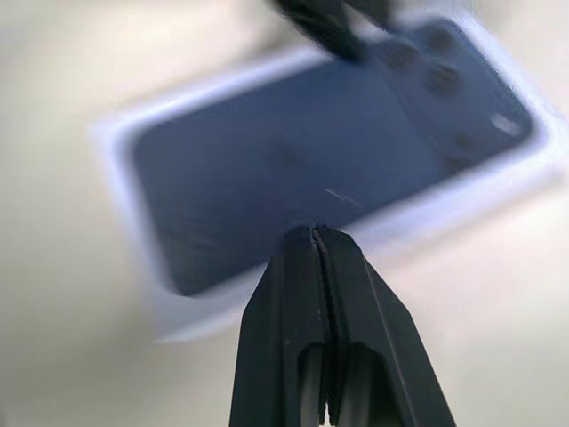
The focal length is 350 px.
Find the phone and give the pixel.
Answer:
[293, 170]

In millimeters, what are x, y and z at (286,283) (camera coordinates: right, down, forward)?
(1, 13, 68)

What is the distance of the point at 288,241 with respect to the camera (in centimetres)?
8.1

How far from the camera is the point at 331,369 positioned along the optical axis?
0.061 metres

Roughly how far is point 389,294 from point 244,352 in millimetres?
29

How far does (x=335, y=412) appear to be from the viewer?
64 mm

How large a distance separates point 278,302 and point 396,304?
22 millimetres

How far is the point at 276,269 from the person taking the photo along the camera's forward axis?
0.238 ft

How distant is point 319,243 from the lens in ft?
0.261

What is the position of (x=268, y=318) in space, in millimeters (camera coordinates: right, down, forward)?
(-2, 19, 64)

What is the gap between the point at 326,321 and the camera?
63mm

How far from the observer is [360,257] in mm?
74

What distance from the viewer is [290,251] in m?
0.077
